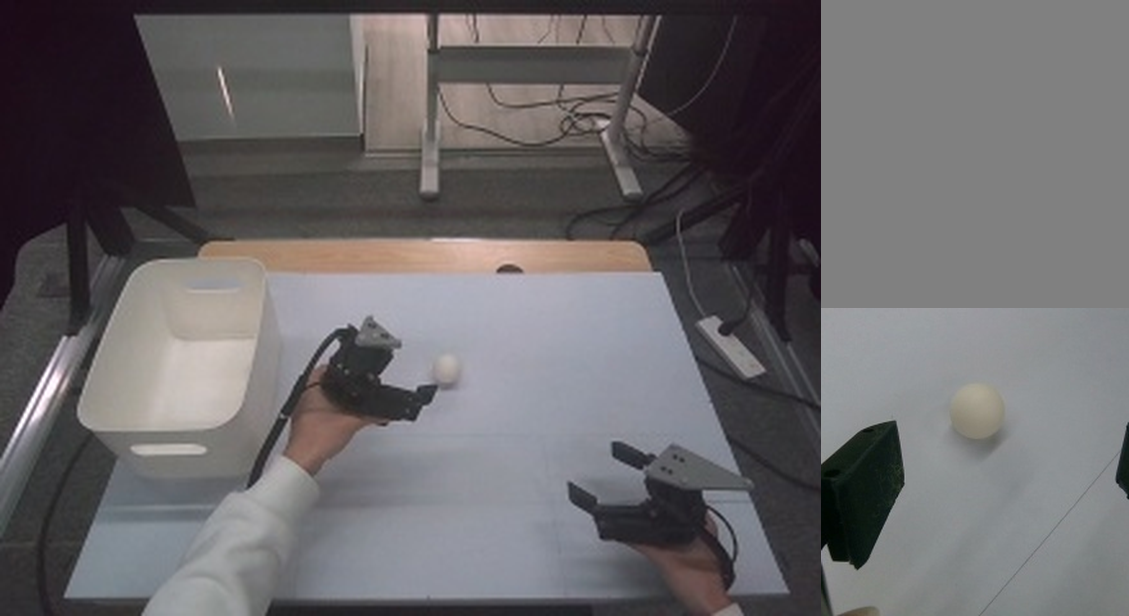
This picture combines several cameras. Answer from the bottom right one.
Ignore everything else; how wide is the ball located at (975, 412), in cm? A rough figure will do.
Answer:
4 cm, roughly.
Estimate how far from the lens the ball located at (975, 412) is. Use cm. A rough figure will do.
Answer:
It's 19 cm away.
